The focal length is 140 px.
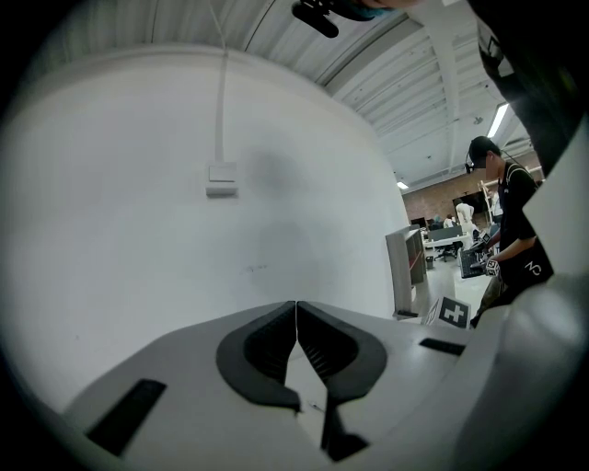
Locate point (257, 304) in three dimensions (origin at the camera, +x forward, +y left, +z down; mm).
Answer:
(369, 108, 198)

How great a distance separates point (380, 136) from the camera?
181.6 centimetres

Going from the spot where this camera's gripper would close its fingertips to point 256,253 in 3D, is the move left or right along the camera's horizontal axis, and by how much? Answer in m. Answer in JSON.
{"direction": "left", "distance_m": 0.120}

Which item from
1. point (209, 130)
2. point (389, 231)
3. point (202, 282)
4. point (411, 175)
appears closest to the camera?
point (202, 282)

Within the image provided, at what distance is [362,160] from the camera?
37.27 inches

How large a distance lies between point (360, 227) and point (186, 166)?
803 mm

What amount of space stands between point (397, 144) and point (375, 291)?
2863 mm

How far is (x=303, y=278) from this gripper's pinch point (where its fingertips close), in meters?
0.369

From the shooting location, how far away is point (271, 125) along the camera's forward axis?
50.6 centimetres

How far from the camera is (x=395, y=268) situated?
2.813 ft

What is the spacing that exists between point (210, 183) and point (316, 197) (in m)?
0.401

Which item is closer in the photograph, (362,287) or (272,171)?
(272,171)

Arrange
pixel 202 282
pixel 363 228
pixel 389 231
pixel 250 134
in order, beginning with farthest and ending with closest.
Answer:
pixel 389 231, pixel 363 228, pixel 250 134, pixel 202 282

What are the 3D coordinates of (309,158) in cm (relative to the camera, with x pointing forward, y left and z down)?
(59.3, -7.0, -36.2)

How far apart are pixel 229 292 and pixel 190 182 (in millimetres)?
320

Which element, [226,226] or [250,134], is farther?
[250,134]

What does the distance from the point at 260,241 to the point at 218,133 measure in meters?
0.400

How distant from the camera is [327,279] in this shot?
527mm

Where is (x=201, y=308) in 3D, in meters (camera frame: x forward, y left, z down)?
(0.287, 0.235, 0.182)

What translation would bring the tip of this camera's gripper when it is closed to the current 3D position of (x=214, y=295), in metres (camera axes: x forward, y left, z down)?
(0.204, 0.213, 0.100)

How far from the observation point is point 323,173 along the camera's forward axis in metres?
0.626

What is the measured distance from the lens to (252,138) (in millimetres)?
445

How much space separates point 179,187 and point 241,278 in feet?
1.002

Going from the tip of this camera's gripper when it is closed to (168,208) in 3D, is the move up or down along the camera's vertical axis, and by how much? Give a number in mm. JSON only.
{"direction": "up", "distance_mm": 126}

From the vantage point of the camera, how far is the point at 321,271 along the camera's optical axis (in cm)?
51.7

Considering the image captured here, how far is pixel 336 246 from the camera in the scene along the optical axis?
0.588 meters

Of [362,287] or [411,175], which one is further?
[411,175]
